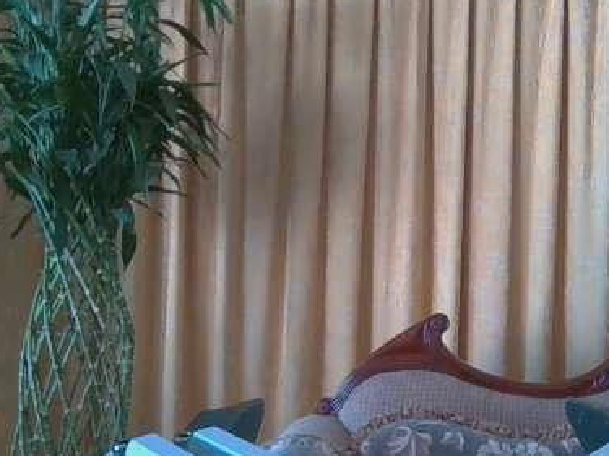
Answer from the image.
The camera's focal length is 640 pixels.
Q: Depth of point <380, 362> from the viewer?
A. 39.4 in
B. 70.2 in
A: B. 70.2 in
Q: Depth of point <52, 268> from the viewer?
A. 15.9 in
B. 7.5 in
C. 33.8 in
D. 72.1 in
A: D. 72.1 in
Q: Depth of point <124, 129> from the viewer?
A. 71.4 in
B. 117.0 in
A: A. 71.4 in
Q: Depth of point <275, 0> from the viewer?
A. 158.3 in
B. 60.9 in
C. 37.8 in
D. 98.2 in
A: D. 98.2 in
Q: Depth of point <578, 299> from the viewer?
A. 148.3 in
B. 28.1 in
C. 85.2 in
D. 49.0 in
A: C. 85.2 in
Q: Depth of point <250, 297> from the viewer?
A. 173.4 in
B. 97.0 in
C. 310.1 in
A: B. 97.0 in
